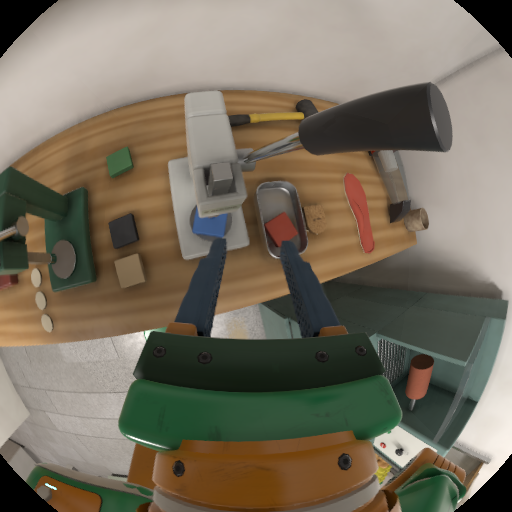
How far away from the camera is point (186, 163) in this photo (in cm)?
36.2

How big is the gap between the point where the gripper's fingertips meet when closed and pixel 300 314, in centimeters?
8.3

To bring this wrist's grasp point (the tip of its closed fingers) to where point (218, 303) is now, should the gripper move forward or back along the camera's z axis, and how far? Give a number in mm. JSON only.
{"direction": "forward", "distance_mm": 235}

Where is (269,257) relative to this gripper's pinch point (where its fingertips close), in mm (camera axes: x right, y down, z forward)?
(32, 10, 269)

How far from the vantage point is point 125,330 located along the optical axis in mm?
343

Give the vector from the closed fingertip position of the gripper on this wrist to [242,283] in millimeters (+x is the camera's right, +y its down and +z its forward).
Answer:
(-27, 66, 250)

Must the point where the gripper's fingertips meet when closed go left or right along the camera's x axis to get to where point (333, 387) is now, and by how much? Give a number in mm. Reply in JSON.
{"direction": "right", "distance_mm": 24}

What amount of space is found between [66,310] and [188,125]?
1.597 feet

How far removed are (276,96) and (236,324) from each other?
129.1 cm

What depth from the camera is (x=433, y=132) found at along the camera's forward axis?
0.099 feet

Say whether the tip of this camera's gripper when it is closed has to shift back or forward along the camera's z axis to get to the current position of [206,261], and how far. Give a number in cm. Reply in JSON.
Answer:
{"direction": "back", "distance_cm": 4.3}

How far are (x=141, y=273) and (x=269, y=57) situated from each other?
608 millimetres

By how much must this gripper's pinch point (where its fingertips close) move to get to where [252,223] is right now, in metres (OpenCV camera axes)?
(-0.006, -0.065, 0.260)

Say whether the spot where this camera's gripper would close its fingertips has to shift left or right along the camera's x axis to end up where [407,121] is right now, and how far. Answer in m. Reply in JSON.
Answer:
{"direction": "right", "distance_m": 0.047}

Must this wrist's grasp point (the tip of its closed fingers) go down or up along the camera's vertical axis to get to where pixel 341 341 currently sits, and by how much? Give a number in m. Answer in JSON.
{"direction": "down", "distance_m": 0.037}

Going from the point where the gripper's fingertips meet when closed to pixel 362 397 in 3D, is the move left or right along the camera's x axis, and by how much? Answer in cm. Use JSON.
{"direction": "right", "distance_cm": 3.2}

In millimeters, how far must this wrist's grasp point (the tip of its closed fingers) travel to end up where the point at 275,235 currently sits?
257

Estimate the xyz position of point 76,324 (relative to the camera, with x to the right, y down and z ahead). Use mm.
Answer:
(-429, 164, 304)

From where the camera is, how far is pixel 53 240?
270 millimetres

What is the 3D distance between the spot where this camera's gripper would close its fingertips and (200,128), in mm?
146
